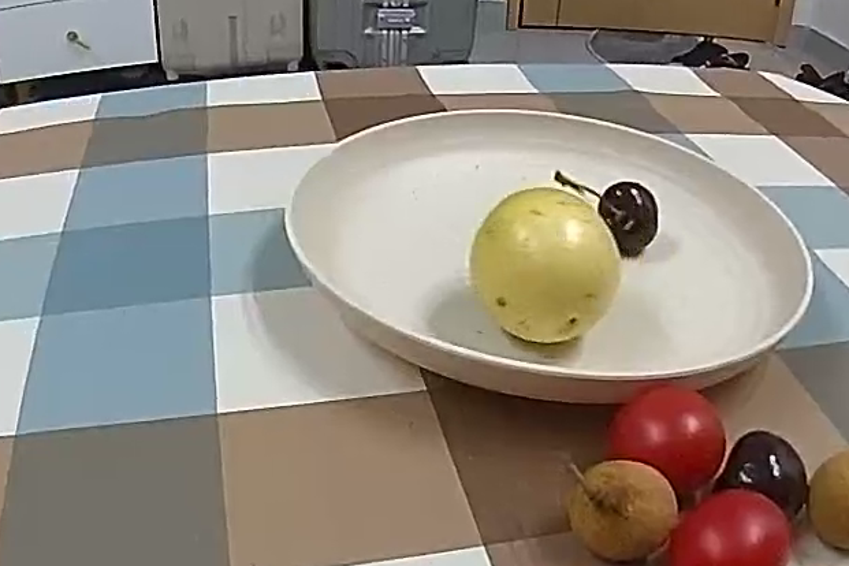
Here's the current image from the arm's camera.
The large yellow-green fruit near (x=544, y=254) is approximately 5 cm in width.
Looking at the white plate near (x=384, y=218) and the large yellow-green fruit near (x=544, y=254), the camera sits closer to the large yellow-green fruit.
